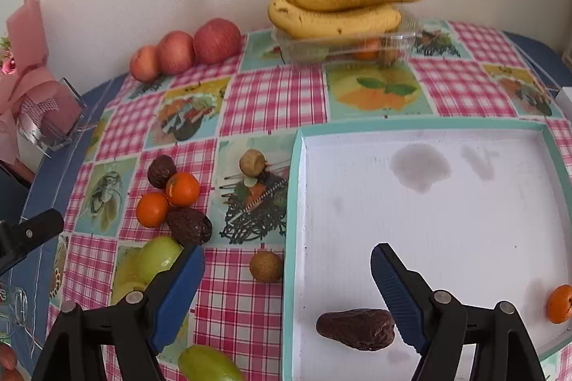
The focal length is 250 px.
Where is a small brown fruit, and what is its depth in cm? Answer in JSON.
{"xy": [266, 267], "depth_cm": 17.9}
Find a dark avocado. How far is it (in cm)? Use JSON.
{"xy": [355, 328], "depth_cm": 13.9}
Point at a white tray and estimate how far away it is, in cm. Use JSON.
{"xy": [293, 226], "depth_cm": 18.4}
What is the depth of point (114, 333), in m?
0.051
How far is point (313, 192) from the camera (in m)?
0.219
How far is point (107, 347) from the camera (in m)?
0.181
